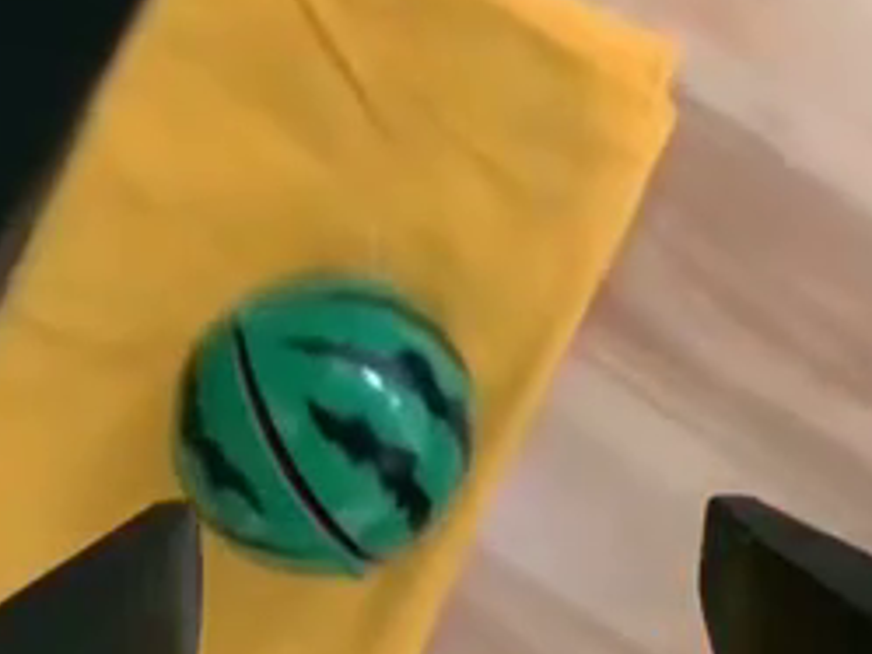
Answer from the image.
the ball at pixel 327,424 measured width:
0.057 metres
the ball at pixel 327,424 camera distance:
0.212 metres
